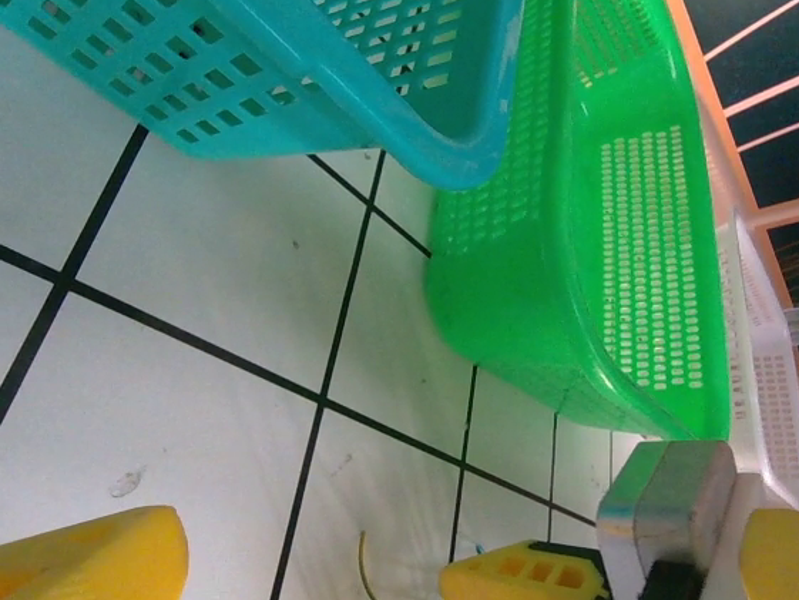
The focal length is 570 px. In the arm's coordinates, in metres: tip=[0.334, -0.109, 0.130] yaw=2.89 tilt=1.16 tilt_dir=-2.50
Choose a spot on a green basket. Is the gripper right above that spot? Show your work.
Green basket: at (574, 282)
Going straight down, the gripper lands at: (115, 528)
Gap right in the picture ≈ 0.102 m
Gap up in the picture ≈ 0.087 m
Picture right, in the arm's axes = (cos(yaw), sin(yaw)) = (cos(2.89), sin(2.89)) = (-0.969, 0.249)
Picture up, in the arm's axes = (-sin(yaw), cos(yaw)) = (-0.249, -0.969)
Move = gap right * picture right + gap up * picture up = 0.102 * (-0.969, 0.249) + 0.087 * (-0.249, -0.969) = (-0.121, -0.059) m
Goal = tip + move = (0.334, -0.109) + (-0.121, -0.059) = (0.213, -0.168) m
Distance to move = sqrt((-0.121)^2 + (-0.059)^2) = 0.135 m
Lined up (within 0.02 m)? 0.135 >= 0.02, so no
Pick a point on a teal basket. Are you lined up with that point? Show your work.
Teal basket: at (235, 70)
Going straight down, the gripper lands at: (115, 528)
Gap right in the picture ≈ -0.024 m, after correcting for the viewing angle (in raw pixels, the point is right of the landing spot)
Gap up in the picture ≈ 0.106 m
Picture right, in the arm's axes = (cos(yaw), sin(yaw)) = (cos(2.89), sin(2.89)) = (-0.969, 0.249)
Picture up, in the arm's axes = (-sin(yaw), cos(yaw)) = (-0.249, -0.969)
Move = gap right * picture right + gap up * picture up = -0.024 * (-0.969, 0.249) + 0.106 * (-0.249, -0.969) = (-0.003, -0.109) m
Goal = tip + move = (0.334, -0.109) + (-0.003, -0.109) = (0.331, -0.218) m
Distance to move = sqrt((-0.003)^2 + (-0.109)^2) = 0.109 m
Lined up (within 0.02 m)? 0.109 >= 0.02, so no
